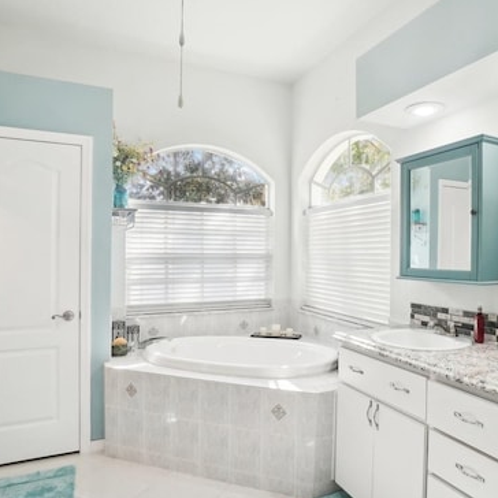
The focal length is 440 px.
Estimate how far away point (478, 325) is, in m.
2.295
